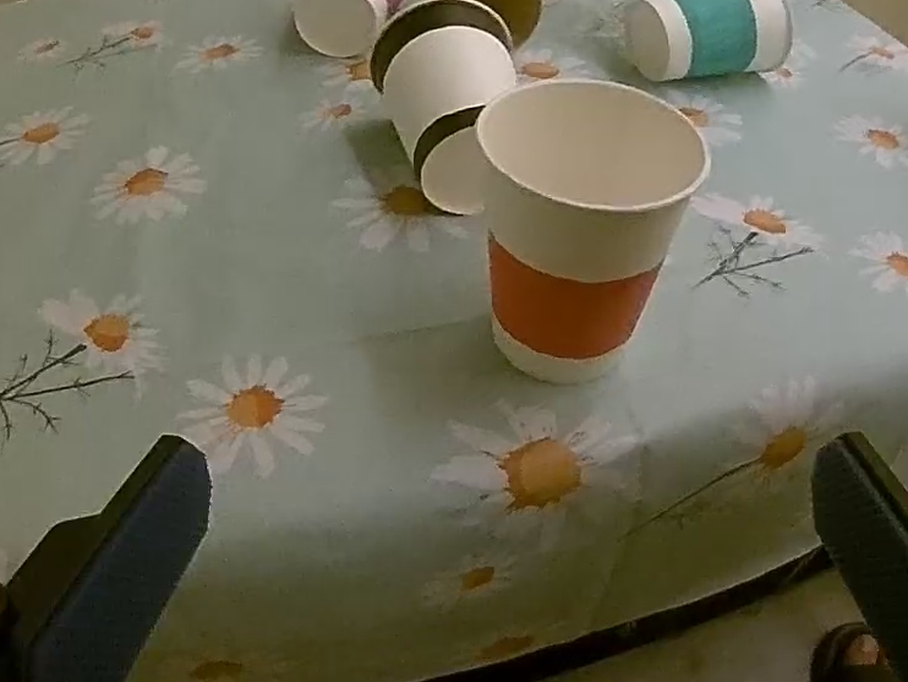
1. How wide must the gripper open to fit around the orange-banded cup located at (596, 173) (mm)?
roughly 59 mm
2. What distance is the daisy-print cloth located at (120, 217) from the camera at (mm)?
The camera is 322 mm from the daisy-print cloth located at (120, 217).
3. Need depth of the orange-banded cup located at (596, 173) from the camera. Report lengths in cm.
Roughly 25.9 cm from the viewpoint.
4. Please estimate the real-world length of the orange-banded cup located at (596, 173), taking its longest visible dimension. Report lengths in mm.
close to 103 mm
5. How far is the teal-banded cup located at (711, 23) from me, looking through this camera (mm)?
436 mm.
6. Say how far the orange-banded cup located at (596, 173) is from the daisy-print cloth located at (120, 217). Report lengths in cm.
Roughly 22.3 cm in a straight line.
